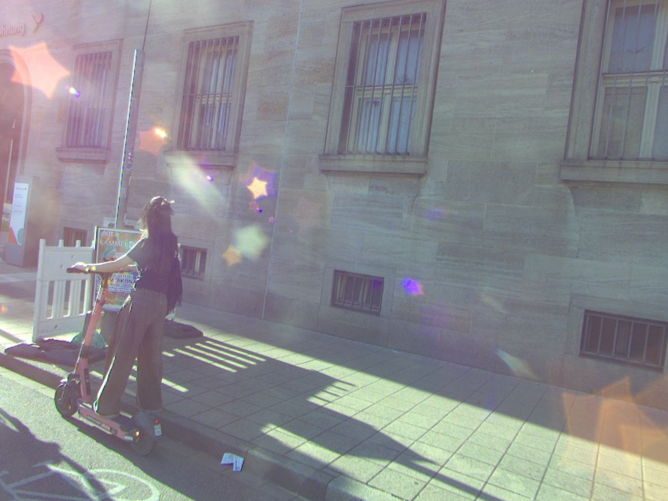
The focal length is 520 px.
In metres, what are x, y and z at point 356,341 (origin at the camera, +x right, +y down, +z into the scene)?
(0.32, 1.25, 7.52)

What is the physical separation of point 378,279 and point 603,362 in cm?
304

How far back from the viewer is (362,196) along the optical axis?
7.64 metres

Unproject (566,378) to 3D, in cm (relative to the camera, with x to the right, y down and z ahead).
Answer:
(270, 143, 622)

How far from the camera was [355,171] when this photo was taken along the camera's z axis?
24.9 ft

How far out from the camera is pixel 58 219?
1110cm

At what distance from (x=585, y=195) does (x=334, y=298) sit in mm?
3597

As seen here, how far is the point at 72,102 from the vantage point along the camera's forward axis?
11023 millimetres

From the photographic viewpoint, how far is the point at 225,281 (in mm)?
8758

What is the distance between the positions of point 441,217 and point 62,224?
8.30 meters

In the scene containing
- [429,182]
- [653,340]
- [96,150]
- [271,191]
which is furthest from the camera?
[96,150]

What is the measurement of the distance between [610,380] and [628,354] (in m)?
0.38

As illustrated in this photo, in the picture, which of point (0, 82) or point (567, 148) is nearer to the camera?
point (567, 148)

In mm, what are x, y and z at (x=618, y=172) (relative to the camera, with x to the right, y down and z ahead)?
(3185, -850, 6002)

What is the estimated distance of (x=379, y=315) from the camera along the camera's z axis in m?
7.50

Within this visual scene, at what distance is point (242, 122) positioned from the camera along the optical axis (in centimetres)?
879

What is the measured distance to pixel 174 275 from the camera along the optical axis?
3941 mm

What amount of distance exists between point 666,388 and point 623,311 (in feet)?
2.86

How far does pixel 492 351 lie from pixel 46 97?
10.9 metres

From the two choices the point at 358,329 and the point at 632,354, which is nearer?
the point at 632,354

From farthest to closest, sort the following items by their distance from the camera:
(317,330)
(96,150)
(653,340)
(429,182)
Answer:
(96,150) > (317,330) > (429,182) > (653,340)

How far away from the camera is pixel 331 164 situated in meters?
7.78

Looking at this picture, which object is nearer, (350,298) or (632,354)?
(632,354)
